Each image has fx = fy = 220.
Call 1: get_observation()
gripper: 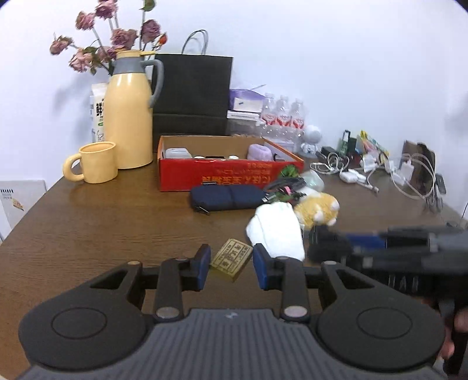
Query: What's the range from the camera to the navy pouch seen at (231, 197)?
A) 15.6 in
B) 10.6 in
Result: A
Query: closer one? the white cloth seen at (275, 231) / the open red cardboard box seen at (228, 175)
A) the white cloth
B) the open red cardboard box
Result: A
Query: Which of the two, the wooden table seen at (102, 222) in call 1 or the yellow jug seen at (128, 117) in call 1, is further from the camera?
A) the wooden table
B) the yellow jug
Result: B
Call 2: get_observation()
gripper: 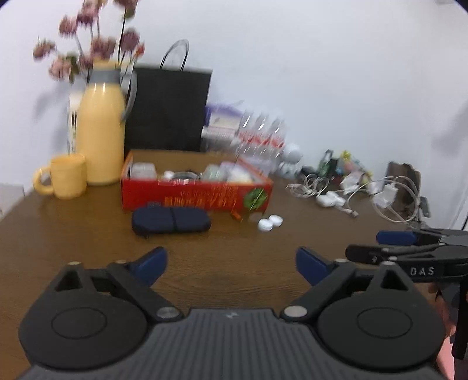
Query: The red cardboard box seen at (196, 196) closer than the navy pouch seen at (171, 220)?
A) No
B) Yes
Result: A
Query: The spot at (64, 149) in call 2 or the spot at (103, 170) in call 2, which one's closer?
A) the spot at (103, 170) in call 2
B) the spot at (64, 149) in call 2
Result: A
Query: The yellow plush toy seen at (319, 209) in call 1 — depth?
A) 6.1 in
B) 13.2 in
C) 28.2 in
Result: B
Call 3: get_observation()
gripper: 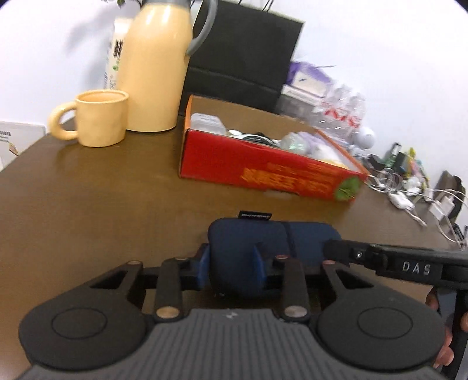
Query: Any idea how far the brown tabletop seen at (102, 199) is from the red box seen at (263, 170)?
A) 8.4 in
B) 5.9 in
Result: A
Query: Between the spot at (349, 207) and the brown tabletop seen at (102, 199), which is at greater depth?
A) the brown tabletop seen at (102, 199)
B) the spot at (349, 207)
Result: B
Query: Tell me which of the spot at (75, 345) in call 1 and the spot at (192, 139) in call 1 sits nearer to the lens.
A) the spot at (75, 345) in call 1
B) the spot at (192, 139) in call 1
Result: A
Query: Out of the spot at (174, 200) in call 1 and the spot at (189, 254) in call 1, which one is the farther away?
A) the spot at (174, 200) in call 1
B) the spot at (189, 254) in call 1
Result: A
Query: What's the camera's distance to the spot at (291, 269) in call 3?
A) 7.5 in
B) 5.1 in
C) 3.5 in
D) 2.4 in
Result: C
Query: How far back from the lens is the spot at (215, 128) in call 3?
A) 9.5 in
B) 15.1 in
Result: B
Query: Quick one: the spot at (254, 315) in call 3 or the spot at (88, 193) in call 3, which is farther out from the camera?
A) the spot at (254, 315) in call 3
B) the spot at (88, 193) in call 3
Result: B
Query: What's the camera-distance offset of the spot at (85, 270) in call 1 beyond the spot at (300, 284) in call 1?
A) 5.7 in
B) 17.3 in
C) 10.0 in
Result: A
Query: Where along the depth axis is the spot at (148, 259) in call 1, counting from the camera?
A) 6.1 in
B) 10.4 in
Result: B
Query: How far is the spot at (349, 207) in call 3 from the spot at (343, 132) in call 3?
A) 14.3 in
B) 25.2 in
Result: A
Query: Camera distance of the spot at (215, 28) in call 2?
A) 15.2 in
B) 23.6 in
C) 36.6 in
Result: B
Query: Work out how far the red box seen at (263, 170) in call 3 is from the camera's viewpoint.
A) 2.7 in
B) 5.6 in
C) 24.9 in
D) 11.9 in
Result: D
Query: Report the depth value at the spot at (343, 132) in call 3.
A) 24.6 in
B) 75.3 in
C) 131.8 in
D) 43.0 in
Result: A
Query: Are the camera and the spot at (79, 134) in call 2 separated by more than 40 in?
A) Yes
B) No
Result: B
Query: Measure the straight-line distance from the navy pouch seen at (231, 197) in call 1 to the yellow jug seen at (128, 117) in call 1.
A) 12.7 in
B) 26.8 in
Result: A
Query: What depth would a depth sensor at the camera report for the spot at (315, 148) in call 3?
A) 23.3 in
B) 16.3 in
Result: B
